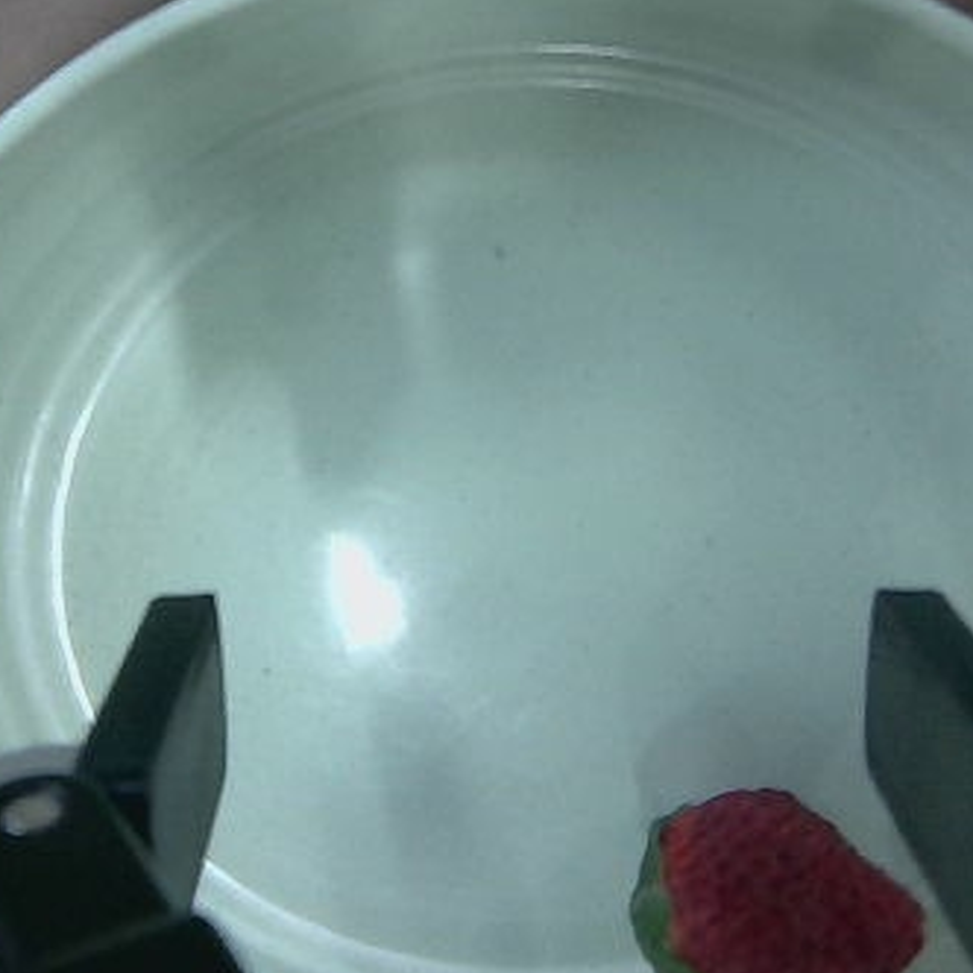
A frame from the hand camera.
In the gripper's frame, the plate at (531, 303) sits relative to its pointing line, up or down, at 0.034 m up.
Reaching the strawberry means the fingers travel 0.032 m right, 0.051 m down and 0.022 m forward.
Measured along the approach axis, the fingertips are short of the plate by 0.031 m.
